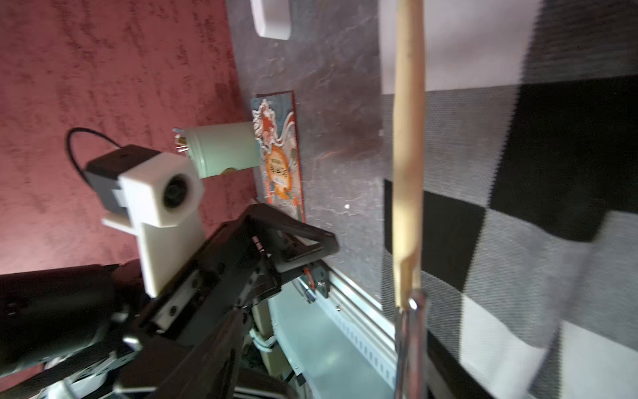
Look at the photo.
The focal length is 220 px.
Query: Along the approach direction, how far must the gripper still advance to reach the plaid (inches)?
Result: 2.2 inches
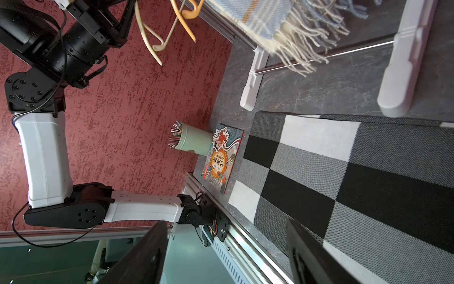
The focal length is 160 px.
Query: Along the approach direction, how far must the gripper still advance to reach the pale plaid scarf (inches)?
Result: 9.8 inches
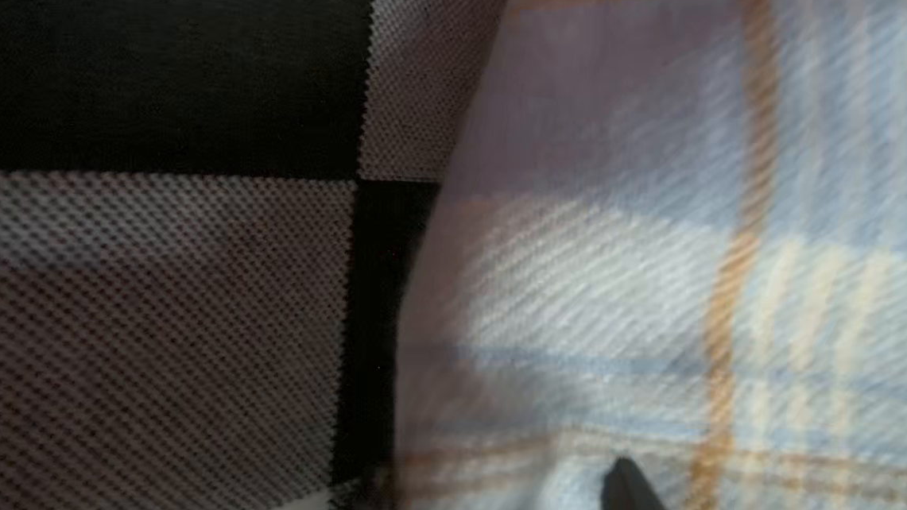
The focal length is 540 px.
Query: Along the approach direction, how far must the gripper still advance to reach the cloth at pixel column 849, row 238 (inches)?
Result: 0.6 inches
